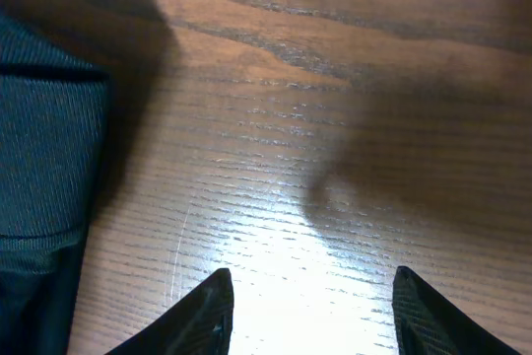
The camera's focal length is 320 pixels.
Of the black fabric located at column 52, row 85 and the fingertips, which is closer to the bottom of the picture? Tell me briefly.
The fingertips are nearer the bottom of the picture than the black fabric located at column 52, row 85.
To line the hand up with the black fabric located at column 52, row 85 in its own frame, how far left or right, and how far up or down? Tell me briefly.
Move the gripper 95 mm left and 53 mm up.
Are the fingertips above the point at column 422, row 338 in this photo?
Yes.
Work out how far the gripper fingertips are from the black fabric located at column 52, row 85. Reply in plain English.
Straight-line range from the fingertips to the black fabric located at column 52, row 85: 118 mm.
